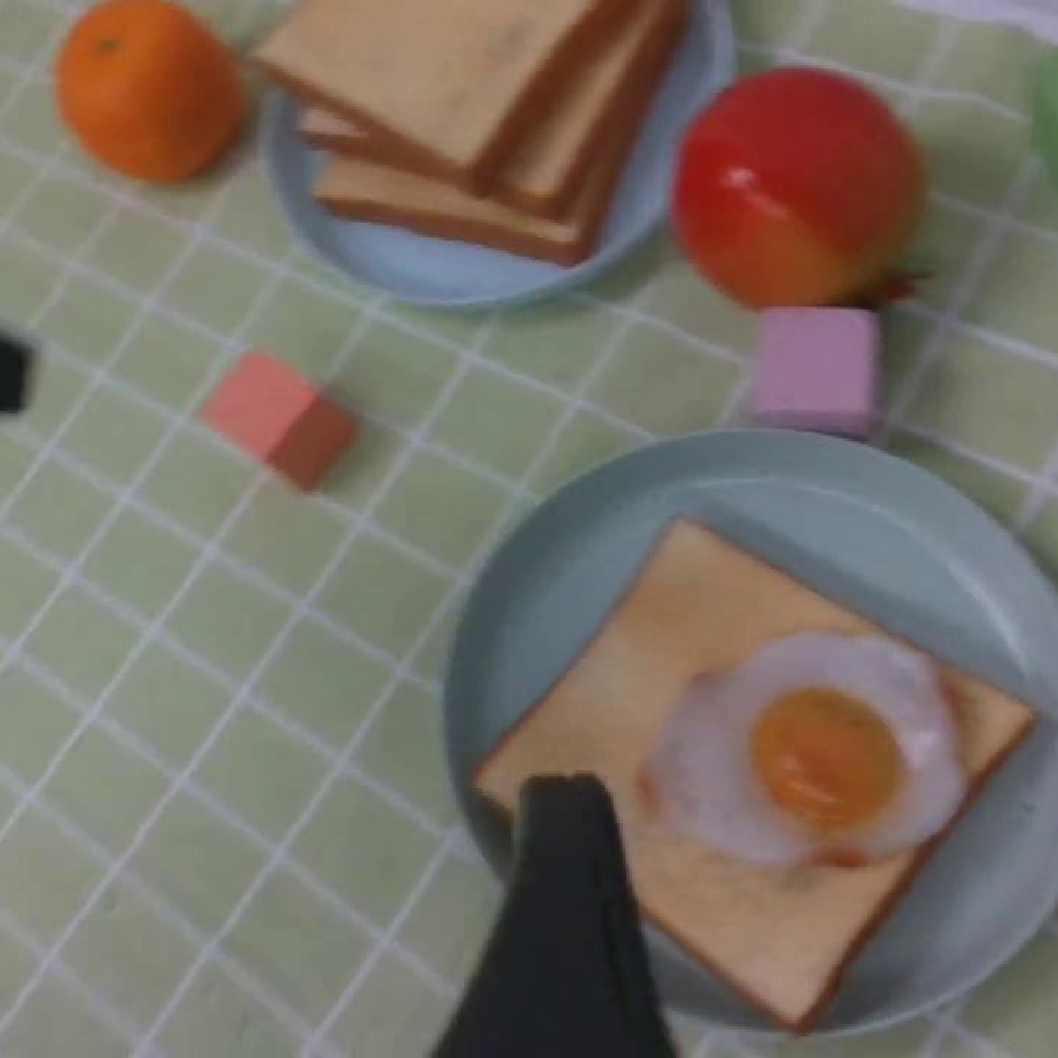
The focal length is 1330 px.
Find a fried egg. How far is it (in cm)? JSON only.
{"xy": [800, 773], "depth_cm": 36.5}
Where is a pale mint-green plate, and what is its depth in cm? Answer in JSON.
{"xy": [839, 512], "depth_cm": 42.3}
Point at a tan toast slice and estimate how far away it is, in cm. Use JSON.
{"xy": [775, 930], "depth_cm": 35.9}
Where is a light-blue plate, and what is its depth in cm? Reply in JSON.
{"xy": [435, 274], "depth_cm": 51.6}
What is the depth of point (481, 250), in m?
0.511
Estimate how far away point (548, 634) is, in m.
0.446
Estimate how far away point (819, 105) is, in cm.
39.6
